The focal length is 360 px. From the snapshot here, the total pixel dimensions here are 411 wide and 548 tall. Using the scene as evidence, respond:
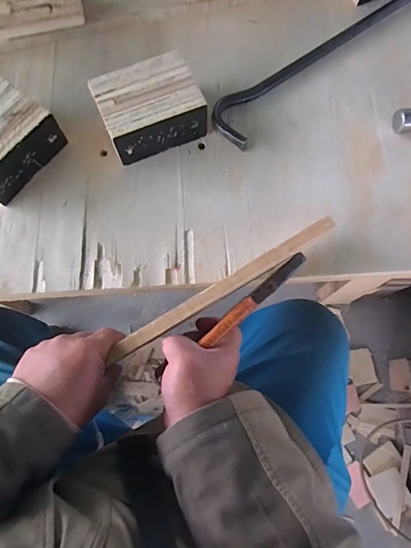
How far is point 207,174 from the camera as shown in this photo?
1.560ft

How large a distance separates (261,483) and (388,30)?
0.606 m

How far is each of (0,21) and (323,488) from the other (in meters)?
0.739

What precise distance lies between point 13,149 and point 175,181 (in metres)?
0.193

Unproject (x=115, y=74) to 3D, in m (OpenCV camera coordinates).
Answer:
(-0.110, -0.244, 0.446)

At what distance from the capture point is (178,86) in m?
0.441

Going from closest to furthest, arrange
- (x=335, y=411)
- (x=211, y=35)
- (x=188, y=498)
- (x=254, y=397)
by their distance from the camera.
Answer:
1. (x=188, y=498)
2. (x=254, y=397)
3. (x=335, y=411)
4. (x=211, y=35)

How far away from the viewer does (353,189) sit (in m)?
0.464

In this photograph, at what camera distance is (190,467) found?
0.313m

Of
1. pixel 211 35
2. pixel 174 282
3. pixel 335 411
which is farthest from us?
pixel 211 35

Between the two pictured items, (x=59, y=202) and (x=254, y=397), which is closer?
(x=254, y=397)

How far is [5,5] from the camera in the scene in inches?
19.41

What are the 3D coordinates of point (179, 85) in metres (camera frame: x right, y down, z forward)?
(-0.032, -0.229, 0.442)

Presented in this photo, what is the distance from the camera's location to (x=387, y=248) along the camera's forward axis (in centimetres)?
44.4

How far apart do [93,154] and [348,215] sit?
0.343 meters

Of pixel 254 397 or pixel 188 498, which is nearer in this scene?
pixel 188 498

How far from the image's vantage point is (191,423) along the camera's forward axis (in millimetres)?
328

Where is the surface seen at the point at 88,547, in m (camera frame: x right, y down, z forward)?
(-0.086, 0.201, 0.268)

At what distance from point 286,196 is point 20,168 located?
335 millimetres

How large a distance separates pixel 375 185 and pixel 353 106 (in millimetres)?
118

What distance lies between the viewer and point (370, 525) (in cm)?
90.7

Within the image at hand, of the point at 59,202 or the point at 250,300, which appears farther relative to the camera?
the point at 59,202

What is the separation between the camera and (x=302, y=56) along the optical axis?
1.700 feet
